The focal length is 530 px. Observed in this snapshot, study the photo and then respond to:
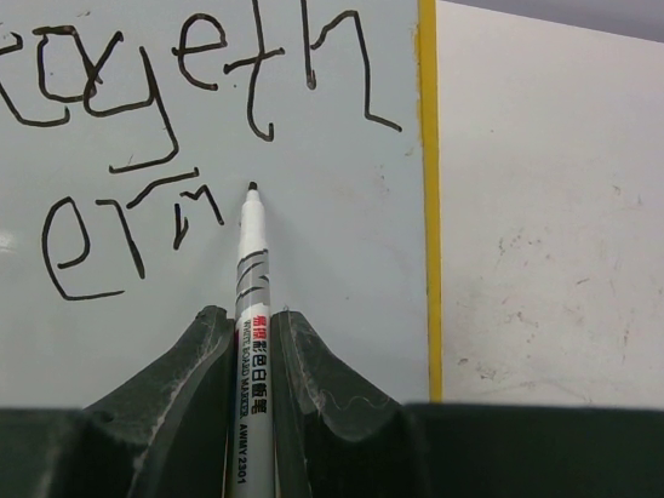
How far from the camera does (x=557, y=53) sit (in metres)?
0.47

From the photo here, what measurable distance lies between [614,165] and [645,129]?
1.87 inches

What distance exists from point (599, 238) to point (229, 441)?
0.34m

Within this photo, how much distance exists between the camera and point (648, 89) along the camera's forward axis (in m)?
0.45

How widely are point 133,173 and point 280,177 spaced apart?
0.174 ft

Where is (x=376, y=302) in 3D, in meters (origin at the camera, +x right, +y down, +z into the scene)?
(0.018, 0.023, 0.226)

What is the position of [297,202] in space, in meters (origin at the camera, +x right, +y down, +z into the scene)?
(-0.014, -0.017, 0.200)

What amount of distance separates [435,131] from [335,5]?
0.06 m

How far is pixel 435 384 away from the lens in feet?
0.83

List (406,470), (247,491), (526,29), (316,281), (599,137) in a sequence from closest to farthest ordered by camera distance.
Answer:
(406,470), (247,491), (316,281), (599,137), (526,29)

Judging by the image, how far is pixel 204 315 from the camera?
0.424ft

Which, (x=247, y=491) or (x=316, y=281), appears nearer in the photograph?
(x=247, y=491)

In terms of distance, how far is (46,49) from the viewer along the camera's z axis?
0.518 feet

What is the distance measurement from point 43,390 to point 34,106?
0.386 feet

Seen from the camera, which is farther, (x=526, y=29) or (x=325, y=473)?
(x=526, y=29)

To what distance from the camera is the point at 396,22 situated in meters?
0.18

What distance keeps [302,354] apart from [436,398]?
0.18 meters

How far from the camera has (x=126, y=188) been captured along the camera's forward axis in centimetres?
18.2

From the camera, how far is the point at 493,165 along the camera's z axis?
403mm

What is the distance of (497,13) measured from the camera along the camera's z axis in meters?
0.50

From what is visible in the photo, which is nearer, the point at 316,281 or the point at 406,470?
the point at 406,470

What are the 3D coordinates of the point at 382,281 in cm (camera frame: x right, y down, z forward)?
(2.0, 1.4, 22.3)

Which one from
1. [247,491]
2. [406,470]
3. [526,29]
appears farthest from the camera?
[526,29]
